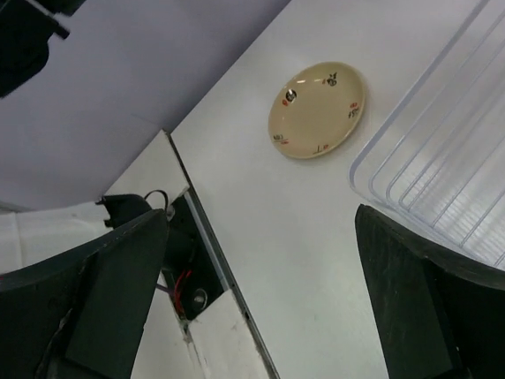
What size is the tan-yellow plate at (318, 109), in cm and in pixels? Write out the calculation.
True span ≈ 15.1 cm
Edges: (278, 149), (356, 71)
Span in pixels = √((356 − 278)² + (149 − 71)²) = 110 px
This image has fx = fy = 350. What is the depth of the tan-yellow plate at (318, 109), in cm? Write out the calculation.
Distance from the camera = focal length × true span / span in pixels = 350 × 15.1 / 110 = 48.0 cm
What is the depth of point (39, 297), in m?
0.07
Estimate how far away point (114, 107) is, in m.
0.65
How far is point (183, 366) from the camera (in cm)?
46.9
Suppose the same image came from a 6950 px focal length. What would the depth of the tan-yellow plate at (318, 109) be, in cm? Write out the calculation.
Distance from the camera = focal length × true span / span in pixels = 6950 × 15.1 / 110 = 954.0 cm
